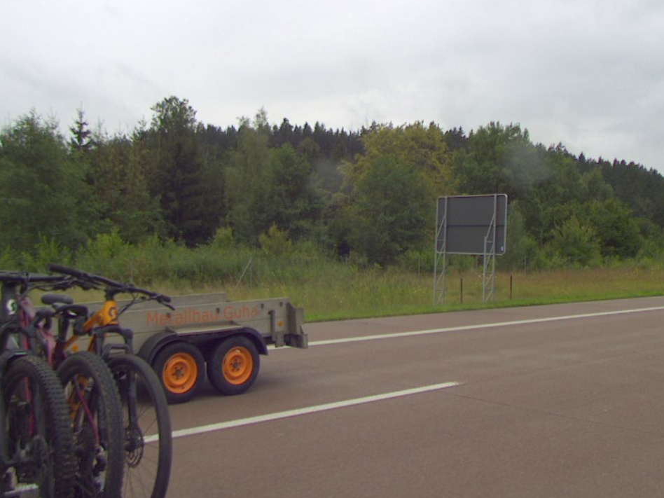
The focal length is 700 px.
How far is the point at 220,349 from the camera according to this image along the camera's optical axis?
7370 mm

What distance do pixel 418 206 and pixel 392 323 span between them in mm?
33731

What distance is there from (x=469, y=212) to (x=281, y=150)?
2378 cm

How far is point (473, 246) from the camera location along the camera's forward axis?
81.5ft

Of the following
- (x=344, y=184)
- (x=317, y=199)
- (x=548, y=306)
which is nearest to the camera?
(x=548, y=306)

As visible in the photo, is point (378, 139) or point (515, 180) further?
point (515, 180)

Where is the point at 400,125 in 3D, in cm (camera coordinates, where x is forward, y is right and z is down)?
(5600, 545, -952)

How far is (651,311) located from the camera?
1878 centimetres

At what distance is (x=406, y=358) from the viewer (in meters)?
10.0

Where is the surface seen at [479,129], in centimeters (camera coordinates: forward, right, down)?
(6609, 1393, -1089)

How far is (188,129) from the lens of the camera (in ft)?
196

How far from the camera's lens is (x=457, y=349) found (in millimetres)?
11103

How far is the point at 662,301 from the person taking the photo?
73.8ft

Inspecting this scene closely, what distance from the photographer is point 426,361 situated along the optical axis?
9.83m

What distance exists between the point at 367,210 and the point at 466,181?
24.1 m

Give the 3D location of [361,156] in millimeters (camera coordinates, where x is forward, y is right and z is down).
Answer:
(58860, 2419, -7535)

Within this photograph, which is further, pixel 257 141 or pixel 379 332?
pixel 257 141

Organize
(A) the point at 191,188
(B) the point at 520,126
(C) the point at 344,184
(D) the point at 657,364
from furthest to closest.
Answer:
(B) the point at 520,126 > (A) the point at 191,188 > (C) the point at 344,184 > (D) the point at 657,364

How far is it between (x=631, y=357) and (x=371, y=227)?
36.7m

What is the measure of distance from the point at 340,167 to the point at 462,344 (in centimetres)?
4716

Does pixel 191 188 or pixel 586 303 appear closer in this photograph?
pixel 586 303

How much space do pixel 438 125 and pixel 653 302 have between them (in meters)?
38.9

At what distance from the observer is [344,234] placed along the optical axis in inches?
2075
